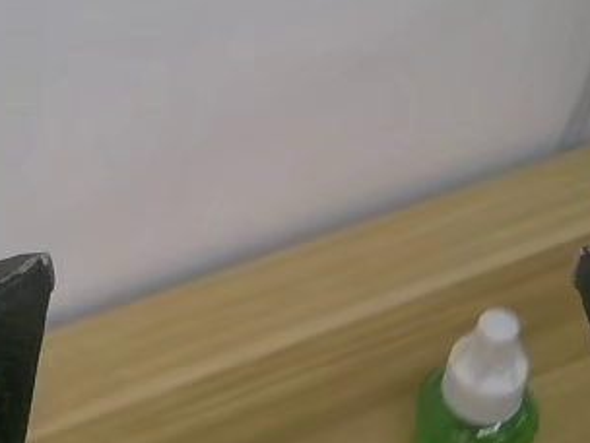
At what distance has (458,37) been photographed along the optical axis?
1.130 ft

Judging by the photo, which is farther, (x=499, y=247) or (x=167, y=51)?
(x=499, y=247)

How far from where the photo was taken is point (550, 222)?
382 millimetres

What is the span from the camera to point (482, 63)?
36.0 cm

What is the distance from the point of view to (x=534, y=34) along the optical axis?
0.361 m

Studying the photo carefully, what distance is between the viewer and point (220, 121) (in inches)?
12.61

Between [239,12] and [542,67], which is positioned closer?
[239,12]

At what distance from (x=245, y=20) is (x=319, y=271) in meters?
0.132

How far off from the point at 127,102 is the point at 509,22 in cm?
17.7

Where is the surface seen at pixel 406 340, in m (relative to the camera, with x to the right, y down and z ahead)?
(0.049, 0.053, 0.341)

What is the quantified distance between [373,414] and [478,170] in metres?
0.153

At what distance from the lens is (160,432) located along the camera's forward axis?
1.042ft

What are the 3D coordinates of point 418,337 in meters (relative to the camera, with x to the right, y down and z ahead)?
(0.054, 0.051, 0.342)

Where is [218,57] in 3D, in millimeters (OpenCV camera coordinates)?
(-30, -65, 300)

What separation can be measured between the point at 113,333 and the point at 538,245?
206 mm

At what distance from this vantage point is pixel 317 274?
371mm

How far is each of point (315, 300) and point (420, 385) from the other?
6.4 cm

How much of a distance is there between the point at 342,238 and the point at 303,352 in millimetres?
71

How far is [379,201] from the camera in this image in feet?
1.282

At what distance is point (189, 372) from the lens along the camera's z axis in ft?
1.107

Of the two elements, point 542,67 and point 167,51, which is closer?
point 167,51
